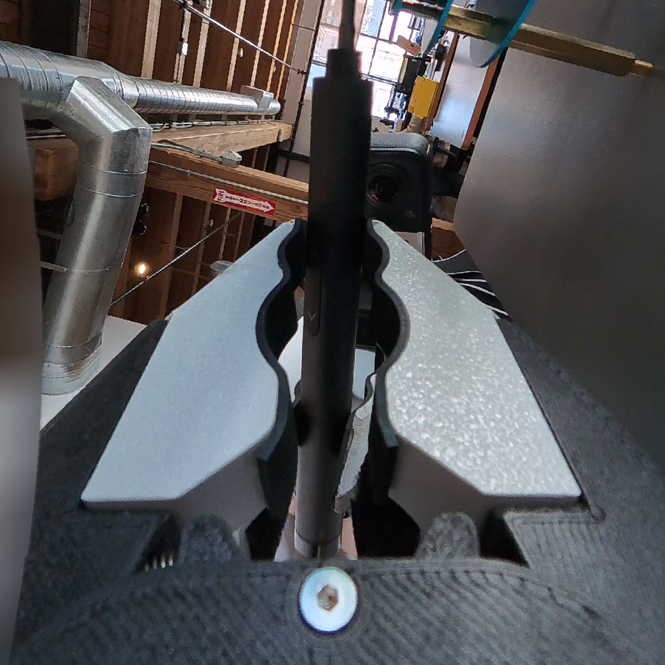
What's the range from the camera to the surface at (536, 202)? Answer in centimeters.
19.1
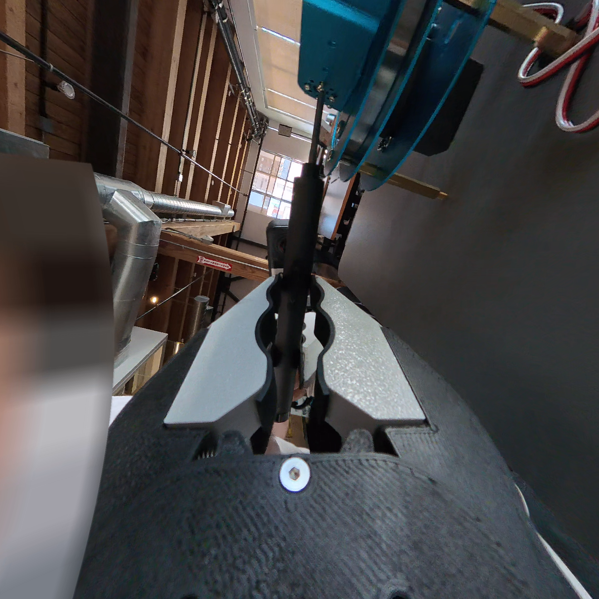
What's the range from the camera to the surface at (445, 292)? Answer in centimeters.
13.3
